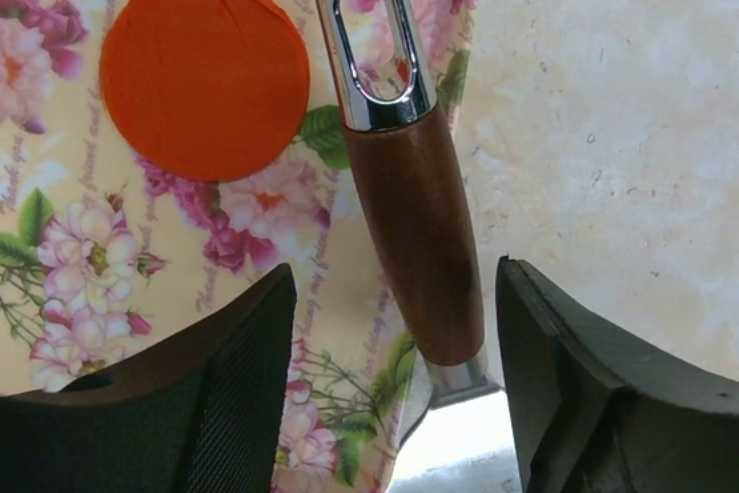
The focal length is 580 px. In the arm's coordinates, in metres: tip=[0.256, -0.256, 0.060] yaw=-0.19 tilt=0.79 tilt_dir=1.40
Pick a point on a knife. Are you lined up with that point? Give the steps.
Knife: at (454, 481)
Spot straight below the gripper: (403, 275)
Offset right in the image ≈ 0.017 m
Offset up in the image ≈ -0.085 m
Image right, in the arm's axes = (cos(yaw), sin(yaw)) = (cos(-0.19), sin(-0.19)) = (0.982, -0.189)
Image up, in the arm's axes = (-sin(yaw), cos(yaw)) = (0.189, 0.982)
Move = offset right · image right + offset up · image up = 0.017 · (0.982, -0.189) + (-0.085) · (0.189, 0.982) = (0.001, -0.087) m
Target = tip + move = (0.256, -0.256) + (0.001, -0.087) = (0.257, -0.343) m
Distance to move = √(0.001² + (-0.087)²) = 0.087 m
Lined up (within 0.02 m)? 0.087 ≥ 0.02, so no
